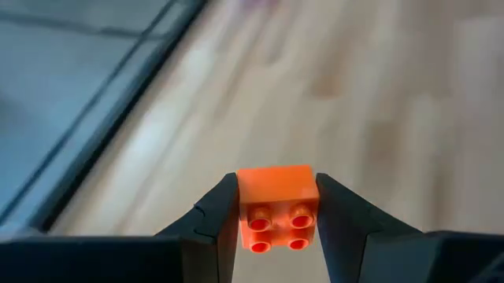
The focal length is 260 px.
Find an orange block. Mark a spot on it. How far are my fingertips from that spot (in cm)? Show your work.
Where the fingertips would meet: pixel (277, 188), depth ≈ 11.0 cm
Orange block: pixel (279, 192), depth ≈ 9.7 cm
Ahead = object depth − fingertip depth = 9.7 − 11.0 = -1.3 cm
Right of the fingertips ≈ -0.1 cm
Down from the fingertips ≈ -0.1 cm
Total distance = √(ahead² + right² + down²) = √((-1.3)² + (-0.1)² + (-0.1)²) = 1.3 cm
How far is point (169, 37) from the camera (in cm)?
44.6
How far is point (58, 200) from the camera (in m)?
0.322
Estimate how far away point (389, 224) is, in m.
0.066
